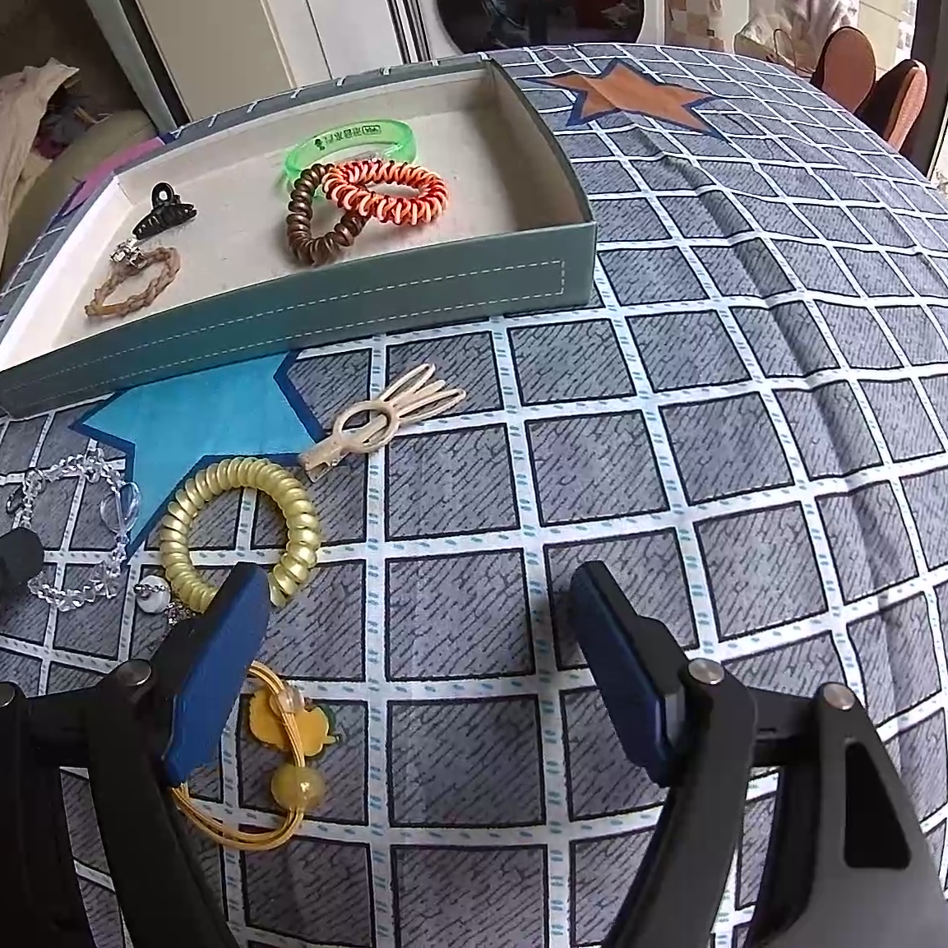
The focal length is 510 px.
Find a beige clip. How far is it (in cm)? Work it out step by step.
Position in the image: (414, 396)
Opposite edges: (301, 466), (444, 381)
Size in the image = sqrt((444 - 301)^2 + (466 - 381)^2) = 166 px
Real size ≈ 5.4 cm
Distance = focal length * real size / size in the image = 510 * 5.4 / 166 = 16.6 cm
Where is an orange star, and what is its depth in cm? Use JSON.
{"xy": [620, 89], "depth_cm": 28.4}
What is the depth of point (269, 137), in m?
0.30
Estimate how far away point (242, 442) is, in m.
0.17
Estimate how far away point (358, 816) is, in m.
0.10
